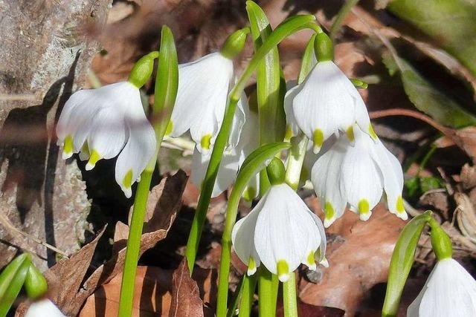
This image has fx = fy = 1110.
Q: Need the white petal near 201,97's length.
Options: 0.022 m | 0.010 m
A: 0.022 m
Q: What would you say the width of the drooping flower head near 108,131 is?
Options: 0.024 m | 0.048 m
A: 0.024 m
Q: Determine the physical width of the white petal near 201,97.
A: 0.012 m
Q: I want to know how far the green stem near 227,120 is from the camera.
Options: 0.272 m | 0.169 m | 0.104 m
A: 0.272 m
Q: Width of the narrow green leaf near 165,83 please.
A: 0.005 m
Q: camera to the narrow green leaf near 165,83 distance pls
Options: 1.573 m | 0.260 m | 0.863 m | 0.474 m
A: 0.260 m
